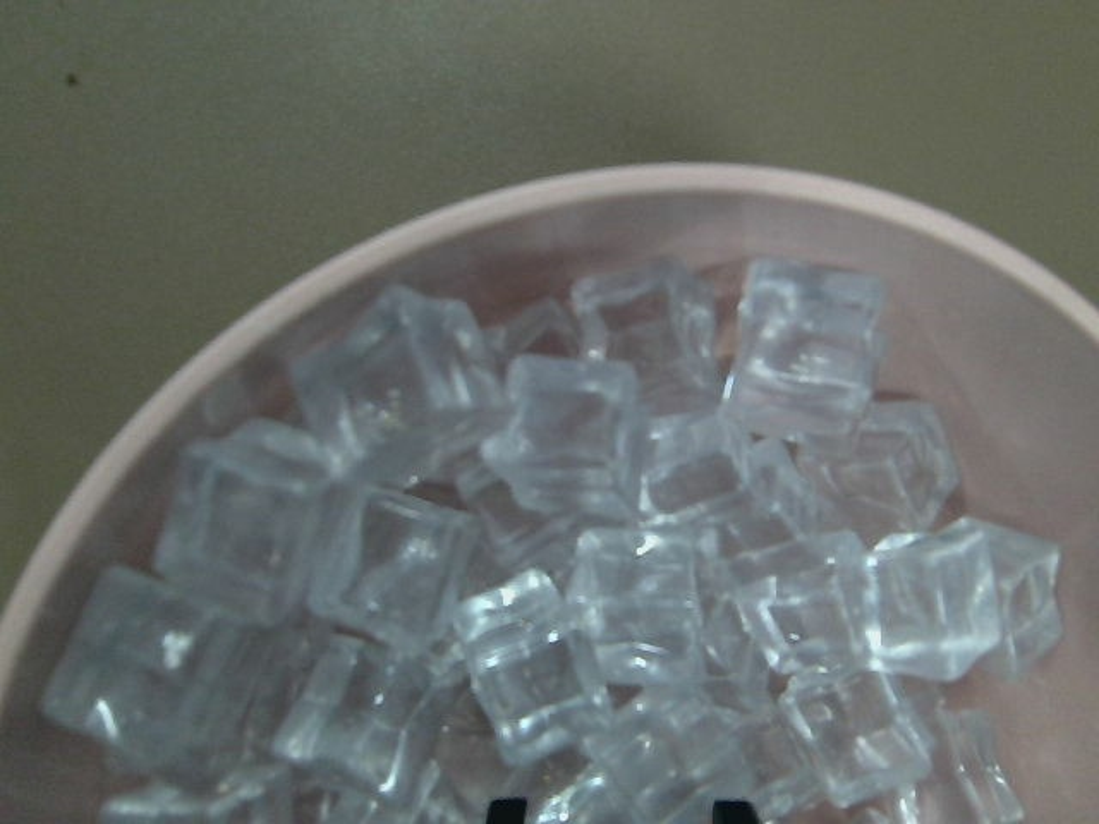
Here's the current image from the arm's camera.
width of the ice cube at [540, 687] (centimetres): 2
